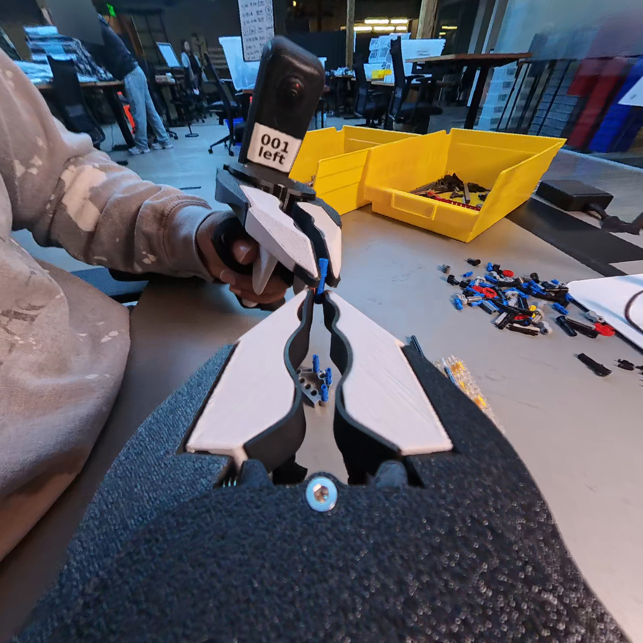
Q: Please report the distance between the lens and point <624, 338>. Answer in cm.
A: 26.5 centimeters.
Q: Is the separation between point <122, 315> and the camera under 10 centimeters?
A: No.
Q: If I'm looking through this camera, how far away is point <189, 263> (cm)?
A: 26.8 centimeters.
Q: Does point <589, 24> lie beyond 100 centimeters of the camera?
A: Yes.
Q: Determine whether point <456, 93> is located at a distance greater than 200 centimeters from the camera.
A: Yes.
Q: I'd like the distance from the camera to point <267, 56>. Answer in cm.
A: 17.9 centimeters.
